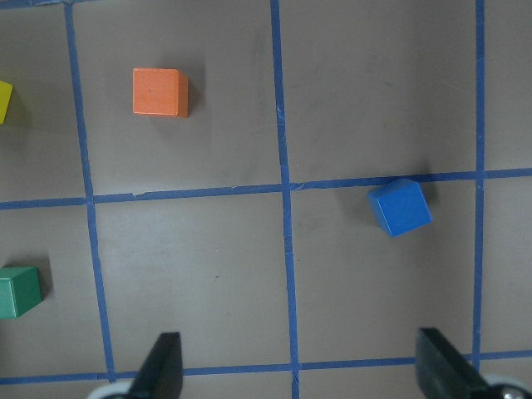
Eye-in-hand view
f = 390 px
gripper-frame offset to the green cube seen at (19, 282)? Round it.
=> Left by 31 cm; down by 7 cm; forward by 29 cm.
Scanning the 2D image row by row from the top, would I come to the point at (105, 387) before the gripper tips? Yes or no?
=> No.
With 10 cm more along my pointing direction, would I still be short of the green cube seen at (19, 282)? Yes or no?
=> Yes.
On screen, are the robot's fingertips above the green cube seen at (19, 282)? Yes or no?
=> No.
